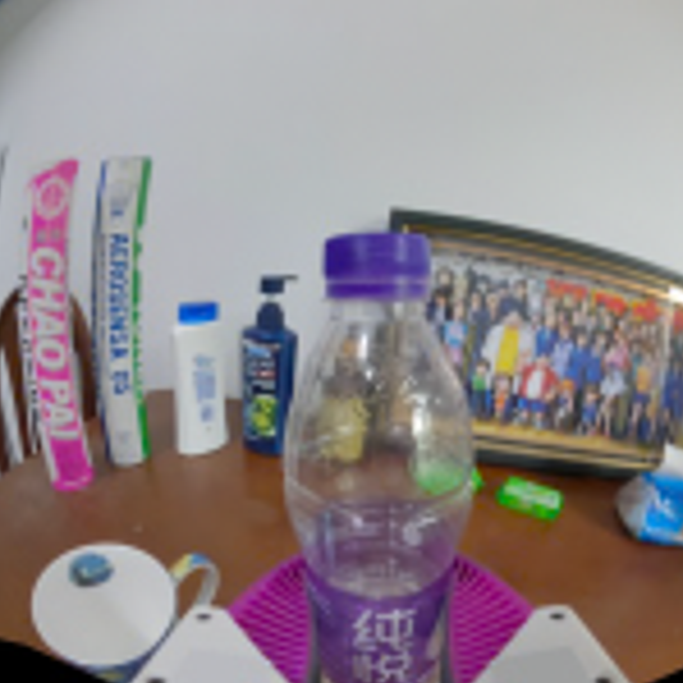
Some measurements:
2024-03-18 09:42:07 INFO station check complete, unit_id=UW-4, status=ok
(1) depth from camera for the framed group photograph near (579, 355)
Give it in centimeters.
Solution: Close to 50.8 centimetres.
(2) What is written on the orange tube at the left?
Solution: The tube is pink, not orange; it reads CHAO PAI.
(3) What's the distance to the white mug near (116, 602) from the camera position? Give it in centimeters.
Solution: The camera is 18.3 centimetres from the white mug near (116, 602).
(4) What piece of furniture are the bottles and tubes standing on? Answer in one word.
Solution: Table
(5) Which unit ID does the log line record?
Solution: The log line records unit ID UW-4.
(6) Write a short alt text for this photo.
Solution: A clear bottle with a purple cap stands in front of toiletries, tall tubes, a mug and a framed group picture.
